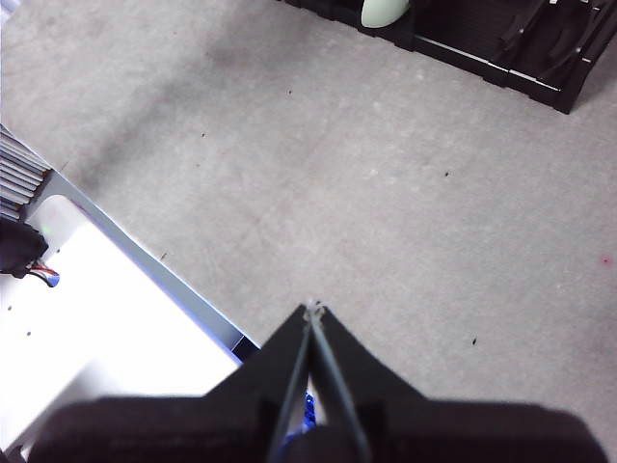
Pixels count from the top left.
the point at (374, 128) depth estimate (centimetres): 48.6
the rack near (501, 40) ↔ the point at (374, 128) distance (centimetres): 16.0
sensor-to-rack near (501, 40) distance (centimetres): 46.2
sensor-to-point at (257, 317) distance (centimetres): 45.5
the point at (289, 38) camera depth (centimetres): 55.7
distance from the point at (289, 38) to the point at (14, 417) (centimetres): 55.8
